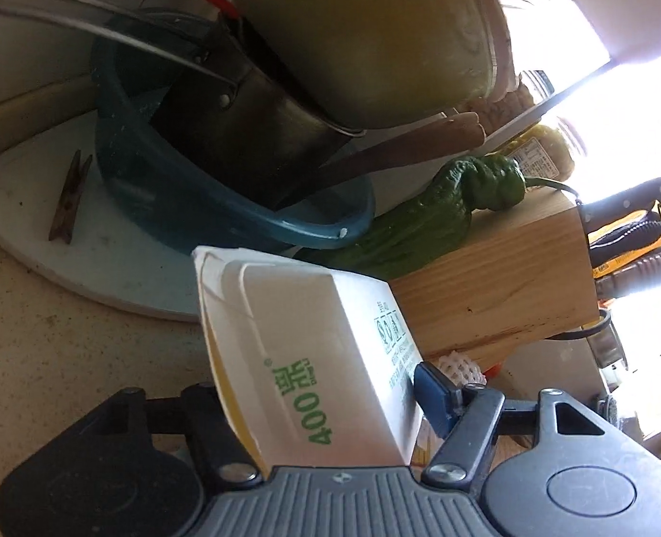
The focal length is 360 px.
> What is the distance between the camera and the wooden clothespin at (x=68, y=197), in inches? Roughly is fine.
6 inches.
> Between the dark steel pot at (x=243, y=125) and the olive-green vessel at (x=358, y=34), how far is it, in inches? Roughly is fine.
3 inches.
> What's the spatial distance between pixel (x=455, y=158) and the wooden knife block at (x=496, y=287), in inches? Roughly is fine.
4 inches.
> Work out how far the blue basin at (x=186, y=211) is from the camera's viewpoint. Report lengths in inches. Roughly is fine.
7 inches.
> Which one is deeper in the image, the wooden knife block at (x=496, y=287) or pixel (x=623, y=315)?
Pixel (x=623, y=315).
